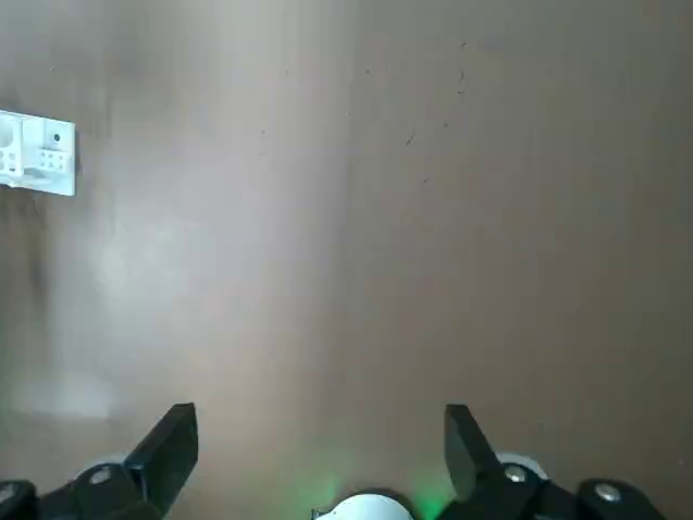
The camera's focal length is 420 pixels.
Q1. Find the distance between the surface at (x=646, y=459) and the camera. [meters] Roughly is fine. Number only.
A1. 0.63

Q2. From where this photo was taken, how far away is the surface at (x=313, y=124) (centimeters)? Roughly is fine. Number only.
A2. 55

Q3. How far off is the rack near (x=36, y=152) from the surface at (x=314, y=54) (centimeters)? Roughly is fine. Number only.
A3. 39

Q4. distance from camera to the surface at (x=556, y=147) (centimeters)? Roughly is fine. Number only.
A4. 53

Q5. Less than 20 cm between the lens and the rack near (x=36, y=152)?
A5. No.

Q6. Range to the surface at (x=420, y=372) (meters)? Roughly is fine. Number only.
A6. 0.62

